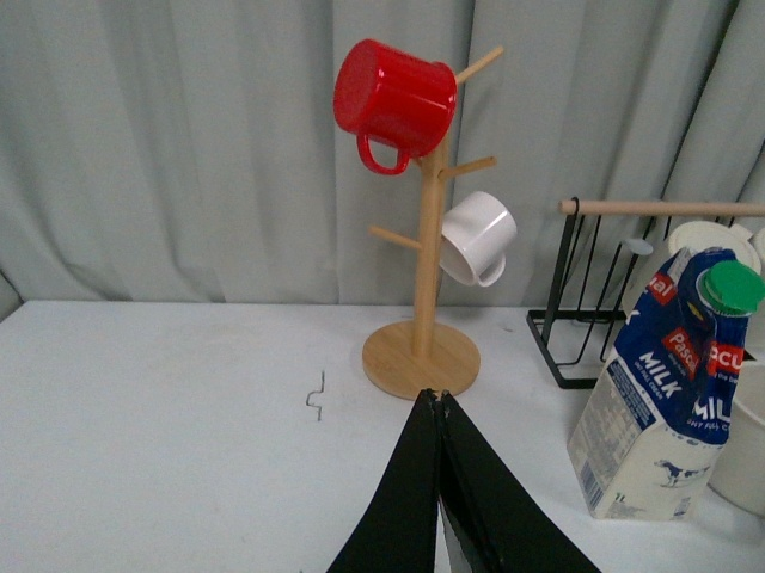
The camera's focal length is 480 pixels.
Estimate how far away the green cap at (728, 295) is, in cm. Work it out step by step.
Physical size ≈ 3.1 cm
Edge pixels: (718, 311), (747, 266)
Apparent size = √((747 - 718)² + (311 - 266)²) = 54 px
Depth = focal length × physical size / apparent size = 480 × 3.1 / 54 = 27.6 cm
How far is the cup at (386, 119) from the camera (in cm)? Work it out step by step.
Physical size ≈ 8.5 cm
Edge pixels: (370, 169), (409, 53)
Apparent size = √((409 - 370)² + (169 - 53)²) = 122 px
Depth = focal length × physical size / apparent size = 480 × 8.5 / 122 = 33.4 cm
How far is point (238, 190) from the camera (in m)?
0.498
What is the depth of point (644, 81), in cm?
44.0
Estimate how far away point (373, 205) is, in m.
0.512
